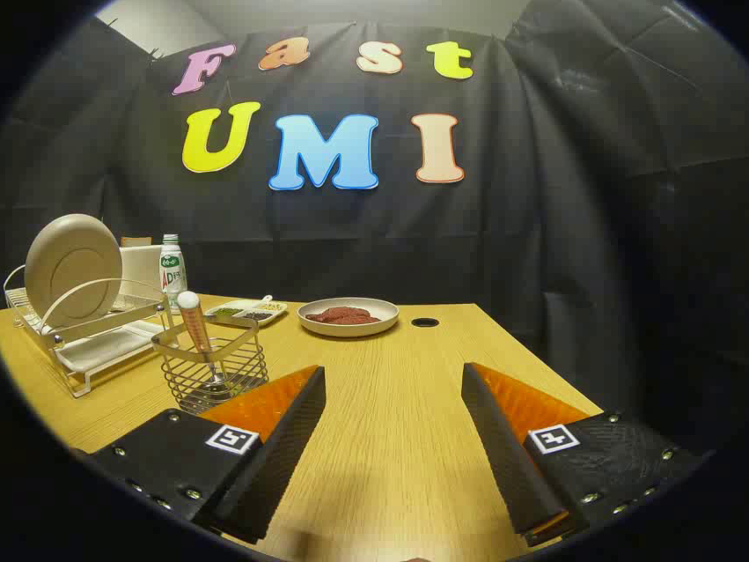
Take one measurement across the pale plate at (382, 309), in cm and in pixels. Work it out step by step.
Real size ≈ 19.6 cm
Edges: (299, 317), (398, 317)
Size in the image = 398 − 299 = 99 px
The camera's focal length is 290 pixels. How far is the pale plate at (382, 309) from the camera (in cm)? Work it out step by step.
Distance = focal length × real size ÷ size in the image = 290 × 19.6 ÷ 99 = 57.4 cm
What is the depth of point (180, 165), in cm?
74.5
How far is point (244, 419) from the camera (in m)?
0.08
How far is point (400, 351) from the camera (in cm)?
42.2
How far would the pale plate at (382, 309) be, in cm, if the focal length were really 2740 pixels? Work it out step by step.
Distance = focal length × real size ÷ size in the image = 2740 × 19.6 ÷ 99 = 542.5 cm
